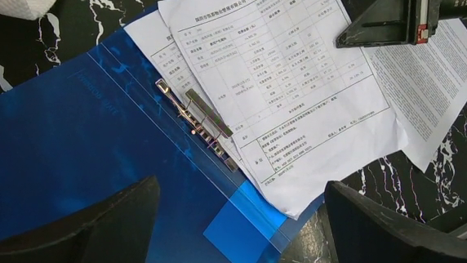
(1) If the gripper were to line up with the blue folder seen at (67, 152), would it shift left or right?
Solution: left
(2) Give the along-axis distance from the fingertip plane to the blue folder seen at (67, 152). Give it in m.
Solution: 0.116 m
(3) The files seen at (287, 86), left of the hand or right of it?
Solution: right
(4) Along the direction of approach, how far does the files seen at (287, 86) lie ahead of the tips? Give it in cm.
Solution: 24.9 cm
